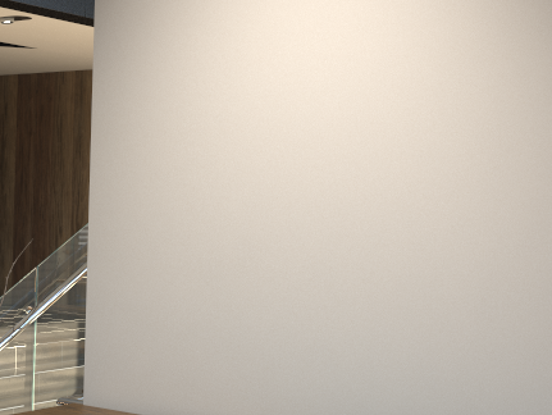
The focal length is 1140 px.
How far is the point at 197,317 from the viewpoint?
232 centimetres

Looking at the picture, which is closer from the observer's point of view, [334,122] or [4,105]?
[334,122]

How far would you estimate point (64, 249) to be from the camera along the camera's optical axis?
6.29 metres

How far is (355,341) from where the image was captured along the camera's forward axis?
2124 millimetres

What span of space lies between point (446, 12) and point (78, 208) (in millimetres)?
10765

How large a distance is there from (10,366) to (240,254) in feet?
13.2

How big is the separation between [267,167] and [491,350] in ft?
1.84

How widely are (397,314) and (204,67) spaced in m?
0.65

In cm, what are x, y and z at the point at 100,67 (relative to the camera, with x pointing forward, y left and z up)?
(247, 38, 31)

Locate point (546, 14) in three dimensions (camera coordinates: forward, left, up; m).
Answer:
(1.94, -0.45, 0.32)

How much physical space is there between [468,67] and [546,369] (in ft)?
1.75

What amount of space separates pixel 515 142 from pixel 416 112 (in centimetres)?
19

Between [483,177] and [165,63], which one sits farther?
[165,63]

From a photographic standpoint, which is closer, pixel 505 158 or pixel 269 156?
pixel 505 158

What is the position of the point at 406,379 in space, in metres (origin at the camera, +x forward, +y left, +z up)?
(2.07, -0.23, -0.31)

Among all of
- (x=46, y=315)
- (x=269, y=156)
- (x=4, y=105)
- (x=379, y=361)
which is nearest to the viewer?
(x=379, y=361)

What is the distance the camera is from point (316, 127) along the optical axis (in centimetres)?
217

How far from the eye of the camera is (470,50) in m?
2.01

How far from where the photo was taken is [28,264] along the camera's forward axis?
42.3 feet

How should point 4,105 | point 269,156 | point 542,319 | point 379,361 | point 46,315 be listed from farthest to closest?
point 4,105, point 46,315, point 269,156, point 379,361, point 542,319

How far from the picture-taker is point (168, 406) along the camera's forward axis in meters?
2.35

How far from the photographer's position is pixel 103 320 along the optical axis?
96.5 inches

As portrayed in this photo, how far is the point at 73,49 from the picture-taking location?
10.8 meters
